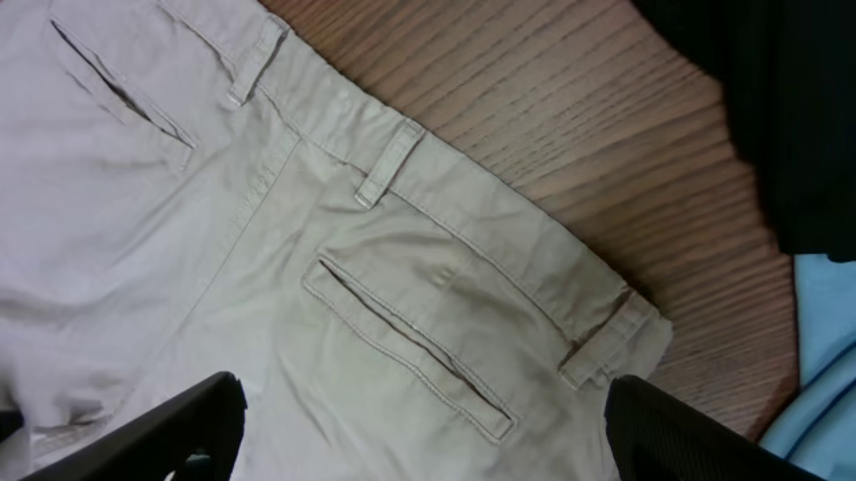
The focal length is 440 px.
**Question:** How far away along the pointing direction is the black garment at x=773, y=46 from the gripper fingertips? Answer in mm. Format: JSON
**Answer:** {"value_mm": 112}

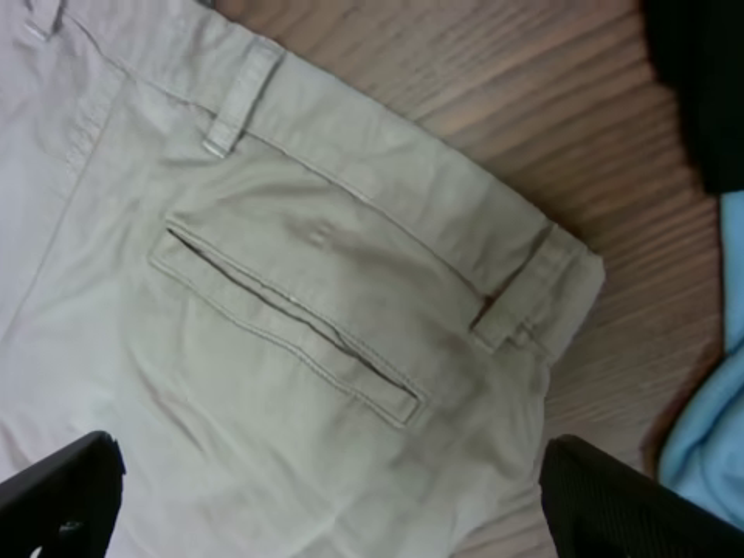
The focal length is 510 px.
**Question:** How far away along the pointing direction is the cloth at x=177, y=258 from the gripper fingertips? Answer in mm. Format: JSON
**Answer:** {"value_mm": 162}

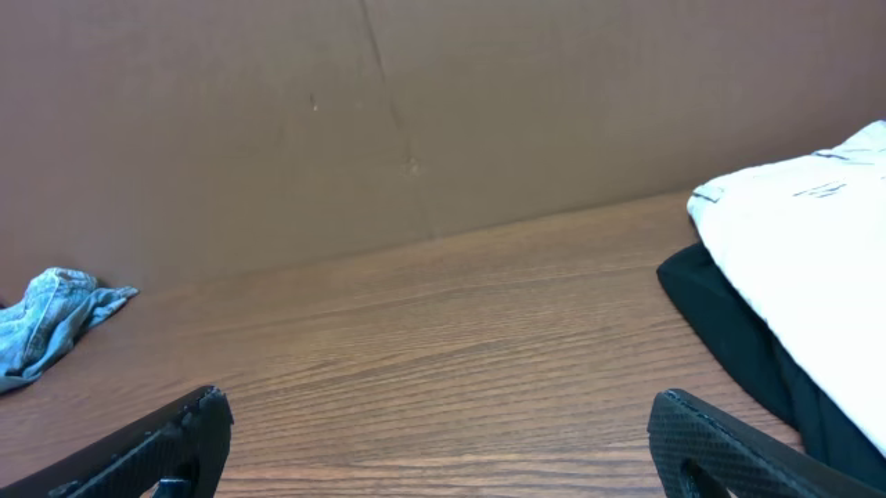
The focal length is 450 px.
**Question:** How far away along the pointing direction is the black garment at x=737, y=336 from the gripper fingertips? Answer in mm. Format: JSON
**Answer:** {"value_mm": 198}

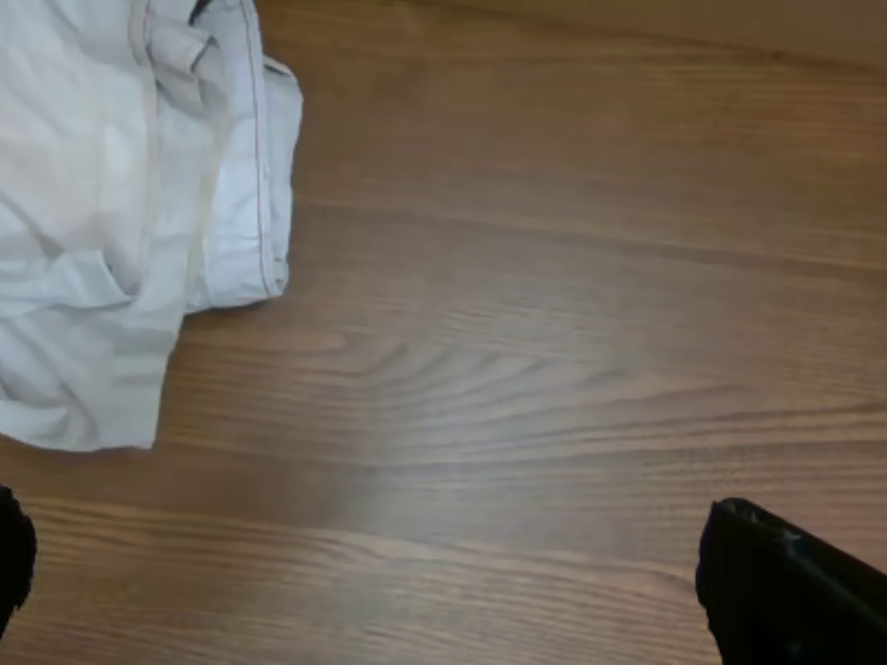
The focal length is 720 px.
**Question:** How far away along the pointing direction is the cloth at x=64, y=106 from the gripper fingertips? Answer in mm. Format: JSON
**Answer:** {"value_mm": 330}

